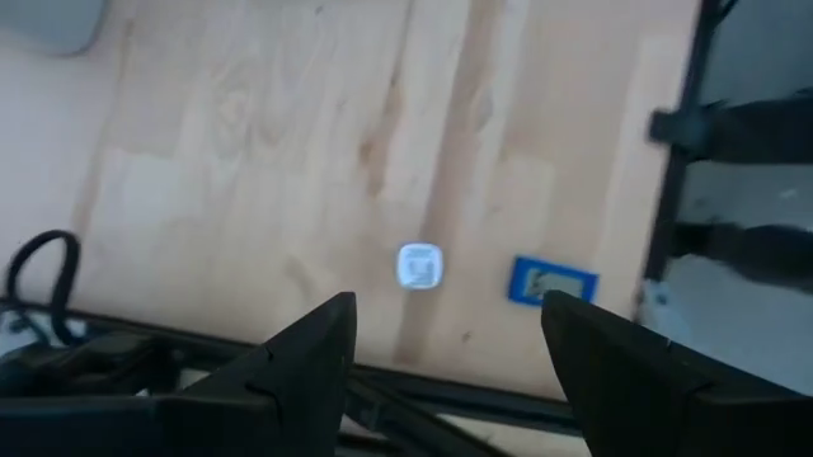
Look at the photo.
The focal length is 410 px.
What is the lateral distance, with direction, from the gripper tips to the small blue rectangular plastic timer? (Unit: centimetres) Positive means right.
8.8
Along the direction of approach, how far does the small blue rectangular plastic timer lie ahead of the tips? (Unit: centimetres)
18.4
